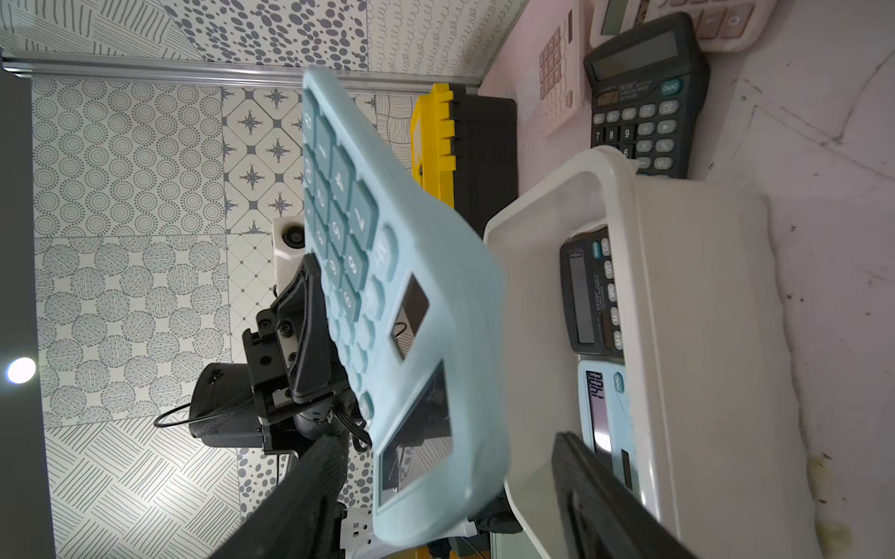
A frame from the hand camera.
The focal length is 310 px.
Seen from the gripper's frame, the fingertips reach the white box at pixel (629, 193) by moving 0.10 meters to the right, 0.05 meters up and 0.10 meters forward.
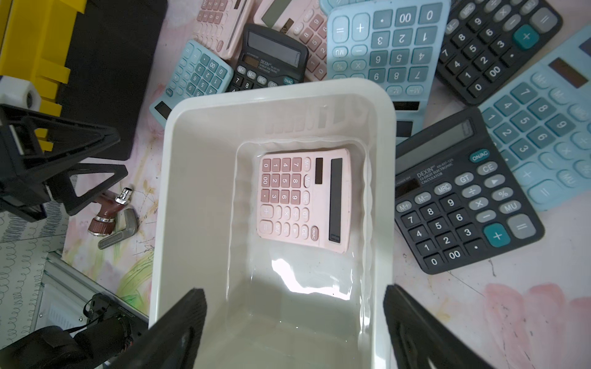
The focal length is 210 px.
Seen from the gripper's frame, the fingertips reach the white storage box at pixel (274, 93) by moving 0.02 meters to the left, 0.07 meters up and 0.12 meters forward.
